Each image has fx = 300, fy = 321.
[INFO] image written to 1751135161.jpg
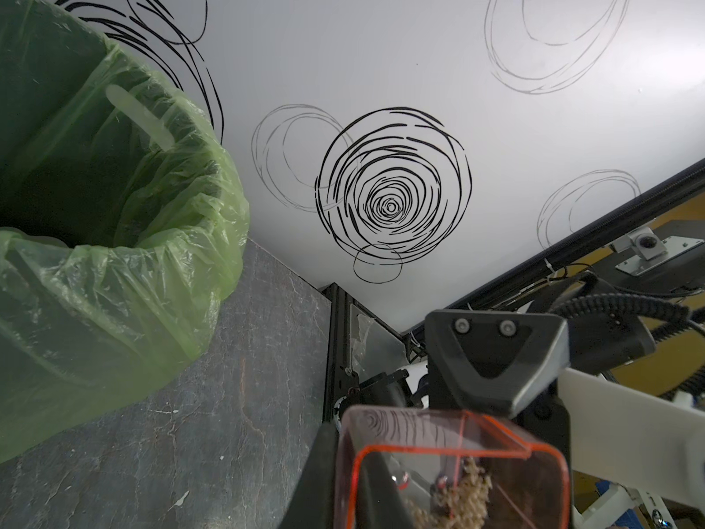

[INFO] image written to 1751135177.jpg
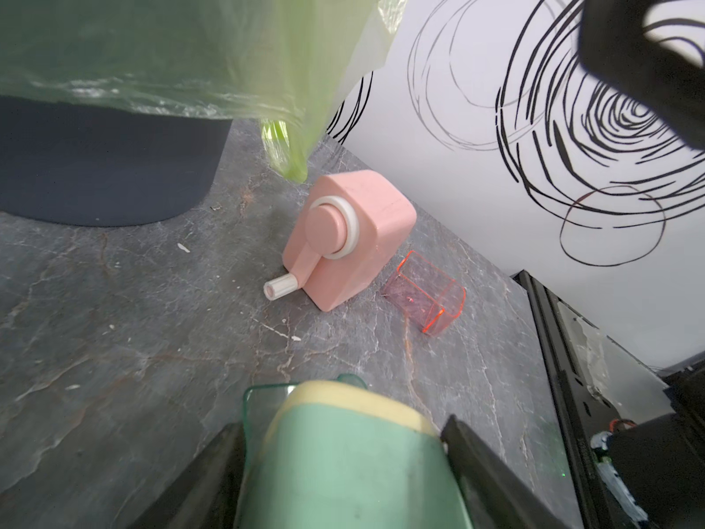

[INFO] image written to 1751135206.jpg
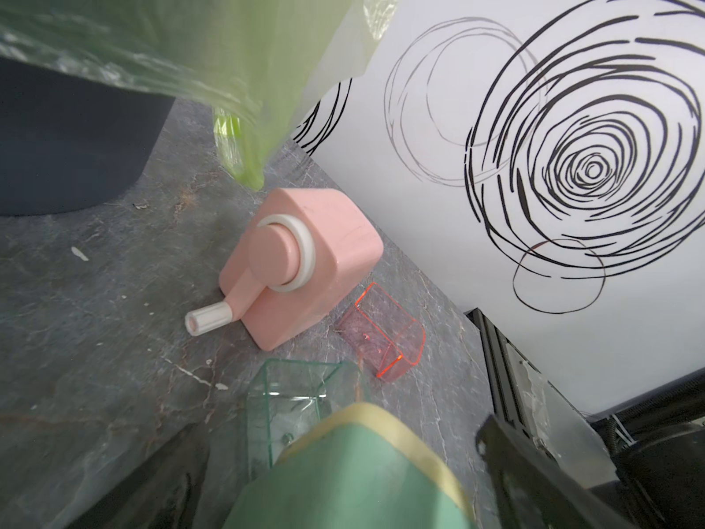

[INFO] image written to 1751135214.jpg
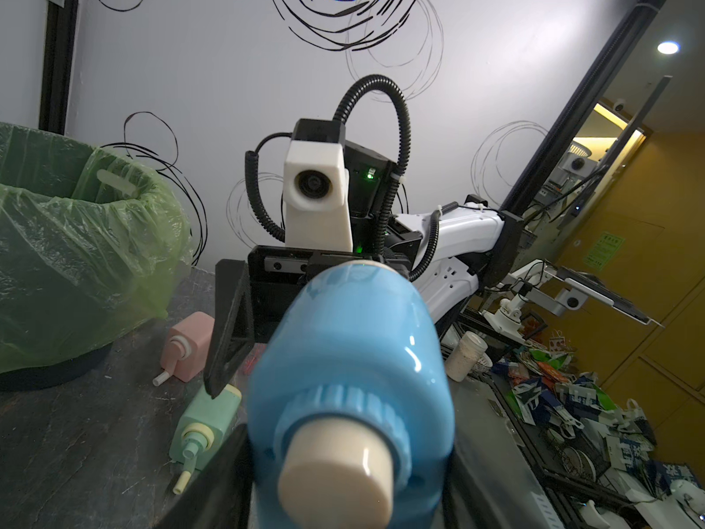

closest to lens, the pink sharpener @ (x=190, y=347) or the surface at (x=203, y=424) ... The surface at (x=203, y=424).
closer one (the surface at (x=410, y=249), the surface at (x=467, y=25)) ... The surface at (x=410, y=249).
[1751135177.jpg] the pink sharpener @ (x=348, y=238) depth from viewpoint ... 6.7 inches.
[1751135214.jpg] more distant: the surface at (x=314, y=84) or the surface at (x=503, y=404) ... The surface at (x=503, y=404).
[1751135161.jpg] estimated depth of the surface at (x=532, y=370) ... 4.4 inches.
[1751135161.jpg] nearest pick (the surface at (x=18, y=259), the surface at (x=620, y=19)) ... The surface at (x=18, y=259).
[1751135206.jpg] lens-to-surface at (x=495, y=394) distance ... 13.4 inches.
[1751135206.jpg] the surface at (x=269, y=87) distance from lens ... 4.3 inches.
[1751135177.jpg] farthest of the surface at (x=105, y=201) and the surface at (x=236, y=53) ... The surface at (x=105, y=201).
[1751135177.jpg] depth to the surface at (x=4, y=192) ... 5.3 inches.
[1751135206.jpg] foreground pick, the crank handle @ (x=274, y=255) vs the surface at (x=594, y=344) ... The crank handle @ (x=274, y=255).
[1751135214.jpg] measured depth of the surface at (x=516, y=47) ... 25.0 inches.
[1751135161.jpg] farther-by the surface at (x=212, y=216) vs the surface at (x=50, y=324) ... 3.0 inches.
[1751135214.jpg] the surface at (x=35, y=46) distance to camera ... 21.8 inches.
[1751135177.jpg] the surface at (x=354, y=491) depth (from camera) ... 2.7 inches.
